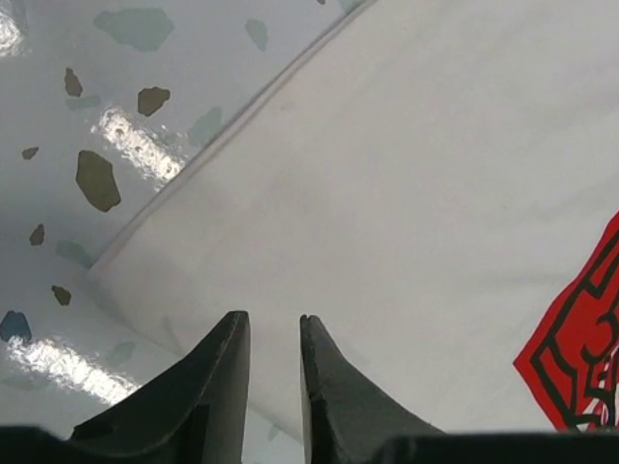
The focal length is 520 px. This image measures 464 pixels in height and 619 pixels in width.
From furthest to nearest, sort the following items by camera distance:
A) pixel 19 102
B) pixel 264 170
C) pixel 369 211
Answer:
1. pixel 369 211
2. pixel 264 170
3. pixel 19 102

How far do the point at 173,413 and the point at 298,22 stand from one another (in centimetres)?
16.6

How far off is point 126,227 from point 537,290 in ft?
0.805

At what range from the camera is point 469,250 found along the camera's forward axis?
0.907 ft

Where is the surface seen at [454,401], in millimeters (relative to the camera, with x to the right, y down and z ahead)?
(81, 95, 292)

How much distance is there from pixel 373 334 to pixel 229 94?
130 mm

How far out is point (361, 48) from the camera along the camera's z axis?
0.719 ft

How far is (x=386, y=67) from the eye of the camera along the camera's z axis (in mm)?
228

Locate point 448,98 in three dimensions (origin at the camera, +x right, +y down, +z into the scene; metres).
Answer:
(0.066, -0.063, 0.250)

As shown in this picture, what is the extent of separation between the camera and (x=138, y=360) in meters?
0.191

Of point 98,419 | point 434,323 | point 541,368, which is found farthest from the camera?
point 541,368

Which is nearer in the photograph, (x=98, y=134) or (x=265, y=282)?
(x=98, y=134)

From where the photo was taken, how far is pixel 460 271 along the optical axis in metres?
0.276

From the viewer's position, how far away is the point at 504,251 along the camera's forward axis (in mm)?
292

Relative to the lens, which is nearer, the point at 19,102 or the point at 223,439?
the point at 223,439

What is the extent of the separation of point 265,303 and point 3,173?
0.350ft

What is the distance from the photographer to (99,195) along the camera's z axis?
0.174 metres

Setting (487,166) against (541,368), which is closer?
(487,166)

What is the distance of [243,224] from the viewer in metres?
0.204

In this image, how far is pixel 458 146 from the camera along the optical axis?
0.259 m

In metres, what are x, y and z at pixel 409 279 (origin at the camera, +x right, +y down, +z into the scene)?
(0.049, 0.023, 0.256)

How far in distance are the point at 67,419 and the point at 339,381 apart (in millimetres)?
132

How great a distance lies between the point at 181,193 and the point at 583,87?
0.810 ft
